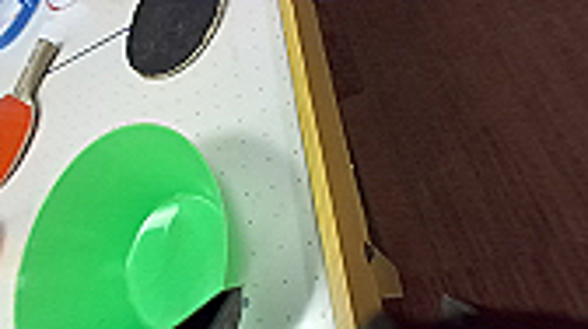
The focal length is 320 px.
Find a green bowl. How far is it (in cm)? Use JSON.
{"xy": [120, 232], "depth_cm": 28.8}
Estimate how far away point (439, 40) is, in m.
1.032
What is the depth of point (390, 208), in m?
0.934
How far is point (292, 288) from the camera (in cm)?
23.0
